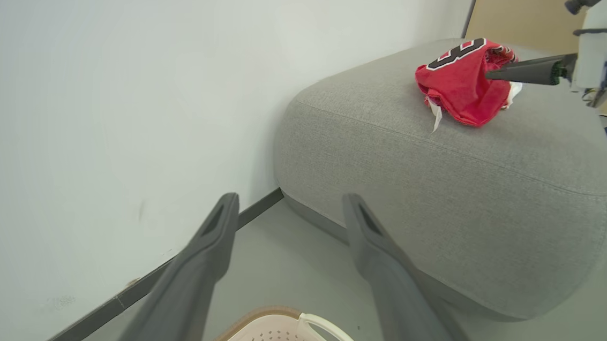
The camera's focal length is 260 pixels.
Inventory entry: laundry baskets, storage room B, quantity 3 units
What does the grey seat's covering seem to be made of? It seems to be covered in woven fabric.
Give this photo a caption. A red cloth lies on a grey upholstered seat beside a white wall.
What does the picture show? A gripper's view of a rounded grey seat with a red cloth item on it, a second robotic arm reaching toward the cloth, and part of a basket on the floor below.
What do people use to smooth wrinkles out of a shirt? An iron
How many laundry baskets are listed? 3 units
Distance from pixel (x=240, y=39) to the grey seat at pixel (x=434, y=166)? roughly 38.3 centimeters
